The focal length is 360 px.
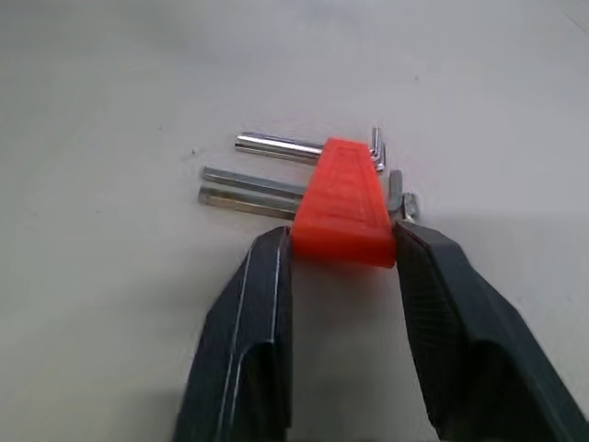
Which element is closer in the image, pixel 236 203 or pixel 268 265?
pixel 268 265

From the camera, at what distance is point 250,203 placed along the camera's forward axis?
115 mm

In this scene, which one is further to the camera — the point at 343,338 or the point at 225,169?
the point at 225,169

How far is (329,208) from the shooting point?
0.10 meters

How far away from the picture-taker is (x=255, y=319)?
0.209 ft

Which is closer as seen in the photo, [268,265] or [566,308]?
[268,265]

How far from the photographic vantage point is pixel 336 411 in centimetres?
6.8

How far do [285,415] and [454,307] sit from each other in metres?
0.04

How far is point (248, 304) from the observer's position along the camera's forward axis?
0.219 ft

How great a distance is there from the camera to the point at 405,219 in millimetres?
113

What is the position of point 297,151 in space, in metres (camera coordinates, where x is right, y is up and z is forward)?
(0.003, 0.024, 0.126)

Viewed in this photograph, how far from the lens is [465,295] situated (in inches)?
2.54

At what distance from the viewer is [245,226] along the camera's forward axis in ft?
0.37

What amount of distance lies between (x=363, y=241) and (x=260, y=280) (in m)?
0.03

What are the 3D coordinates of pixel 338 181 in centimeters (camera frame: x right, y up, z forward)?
(1.5, 1.2, 11.4)

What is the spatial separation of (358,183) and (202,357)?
2.89 inches

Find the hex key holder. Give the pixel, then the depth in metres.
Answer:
(345, 201), 0.105 metres

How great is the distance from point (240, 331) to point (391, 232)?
0.05 m
